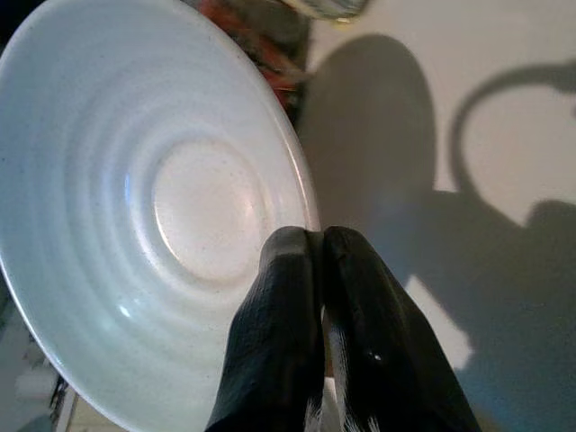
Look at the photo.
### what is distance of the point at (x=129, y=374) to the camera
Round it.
about 17 cm

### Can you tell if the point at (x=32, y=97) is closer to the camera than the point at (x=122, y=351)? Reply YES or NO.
YES

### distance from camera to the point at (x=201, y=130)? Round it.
about 15 cm

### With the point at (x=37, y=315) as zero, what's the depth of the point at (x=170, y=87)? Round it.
about -3 cm

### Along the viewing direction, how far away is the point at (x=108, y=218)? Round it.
about 19 cm

